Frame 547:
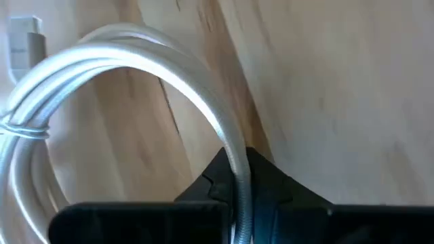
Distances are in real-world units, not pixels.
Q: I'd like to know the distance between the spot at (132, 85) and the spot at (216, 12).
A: Around 6.6 cm.
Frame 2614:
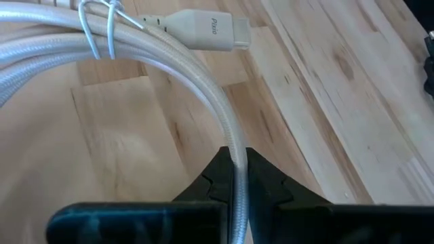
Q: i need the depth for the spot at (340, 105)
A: Around 20.1 cm.
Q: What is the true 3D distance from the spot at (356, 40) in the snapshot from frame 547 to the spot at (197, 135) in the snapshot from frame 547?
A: Around 9.6 cm.
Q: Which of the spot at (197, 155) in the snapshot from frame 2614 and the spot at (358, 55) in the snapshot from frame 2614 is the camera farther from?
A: The spot at (358, 55) in the snapshot from frame 2614.
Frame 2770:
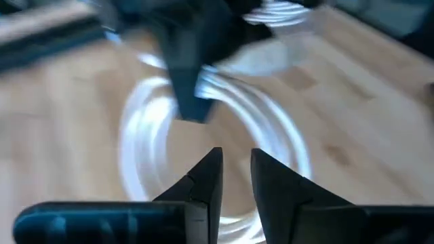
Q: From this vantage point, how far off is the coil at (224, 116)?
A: Around 30.2 cm.
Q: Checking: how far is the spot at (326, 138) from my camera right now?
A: Around 27.9 cm.
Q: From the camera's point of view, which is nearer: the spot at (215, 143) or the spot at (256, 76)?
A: The spot at (215, 143).
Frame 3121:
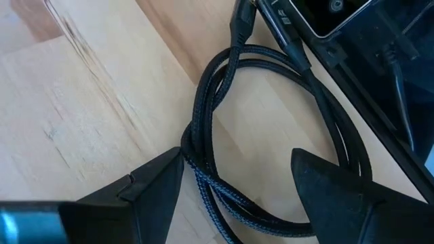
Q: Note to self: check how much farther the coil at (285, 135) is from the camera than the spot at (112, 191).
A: Around 6.7 cm.
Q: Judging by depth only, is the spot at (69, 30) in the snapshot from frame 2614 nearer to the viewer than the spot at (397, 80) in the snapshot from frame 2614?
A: Yes.
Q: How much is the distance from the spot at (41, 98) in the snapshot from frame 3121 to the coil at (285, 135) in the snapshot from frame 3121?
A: Around 12.5 cm.
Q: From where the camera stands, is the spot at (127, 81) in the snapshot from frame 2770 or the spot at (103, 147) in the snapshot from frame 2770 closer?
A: The spot at (103, 147) in the snapshot from frame 2770.
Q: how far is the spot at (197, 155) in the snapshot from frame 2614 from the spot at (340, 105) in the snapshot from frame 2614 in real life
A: Around 14.7 cm.
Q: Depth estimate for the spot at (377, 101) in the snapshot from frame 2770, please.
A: Around 31.3 cm.
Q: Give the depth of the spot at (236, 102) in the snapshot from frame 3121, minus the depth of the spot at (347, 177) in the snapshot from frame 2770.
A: -12.1 cm.
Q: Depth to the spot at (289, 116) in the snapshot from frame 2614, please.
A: Around 17.2 cm.
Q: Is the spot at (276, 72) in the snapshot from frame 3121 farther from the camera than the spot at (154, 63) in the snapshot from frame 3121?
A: Yes.
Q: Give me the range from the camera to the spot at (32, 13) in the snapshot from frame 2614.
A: Around 7.7 cm.
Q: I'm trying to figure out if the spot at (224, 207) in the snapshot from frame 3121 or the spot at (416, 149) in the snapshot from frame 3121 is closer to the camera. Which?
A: The spot at (224, 207) in the snapshot from frame 3121.
